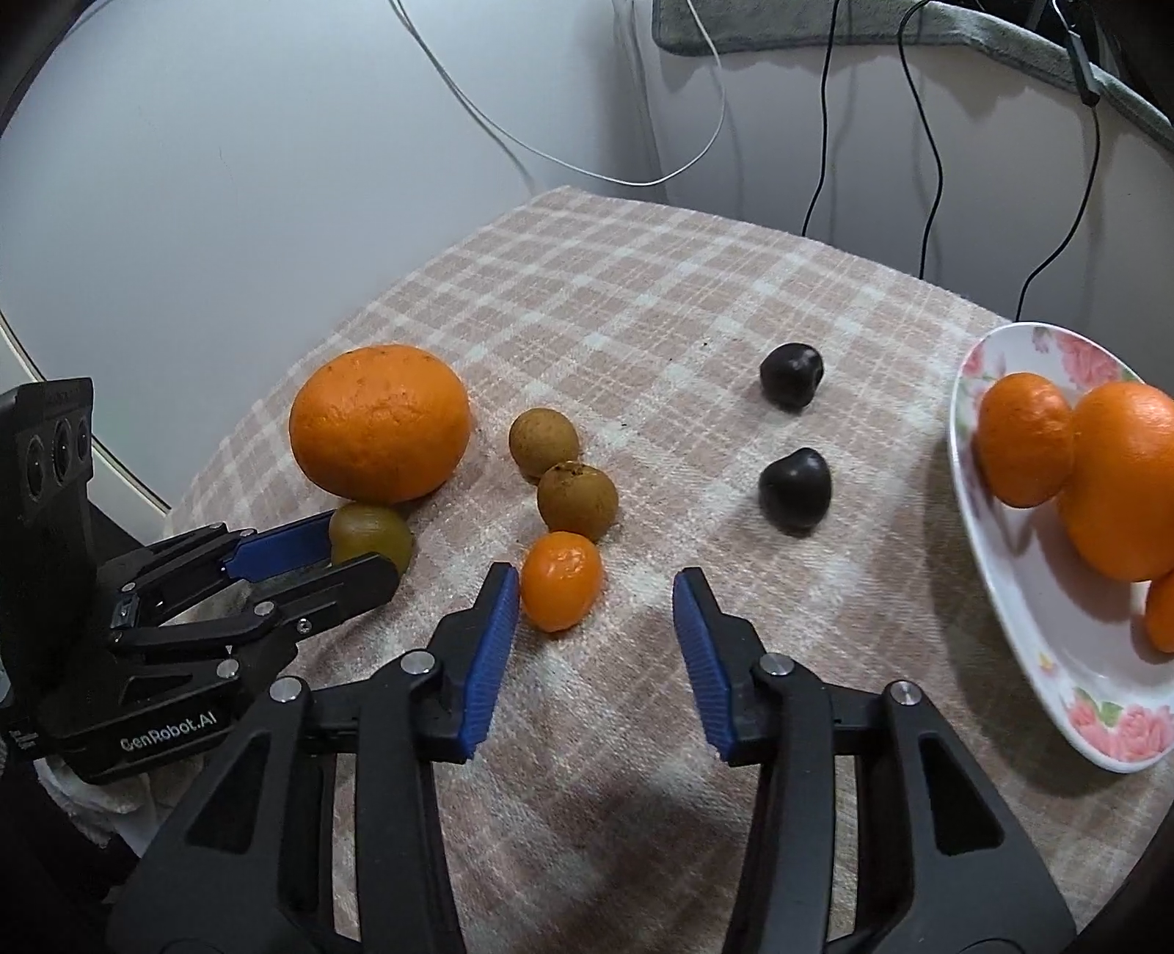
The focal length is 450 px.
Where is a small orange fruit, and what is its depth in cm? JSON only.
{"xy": [564, 568], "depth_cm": 12.1}
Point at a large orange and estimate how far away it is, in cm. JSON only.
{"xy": [381, 422], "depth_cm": 13.7}
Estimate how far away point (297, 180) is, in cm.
22.5
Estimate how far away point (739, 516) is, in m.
0.14
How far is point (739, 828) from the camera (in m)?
0.08
